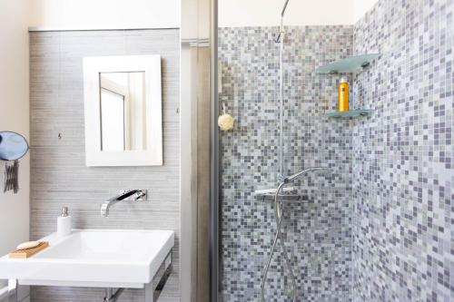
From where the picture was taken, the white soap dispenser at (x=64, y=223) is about 1.5 m away.
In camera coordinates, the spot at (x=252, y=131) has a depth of 1.2 m.
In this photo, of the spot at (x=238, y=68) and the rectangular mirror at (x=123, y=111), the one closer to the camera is the spot at (x=238, y=68).
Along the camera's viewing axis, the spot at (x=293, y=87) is 1.2 m out.
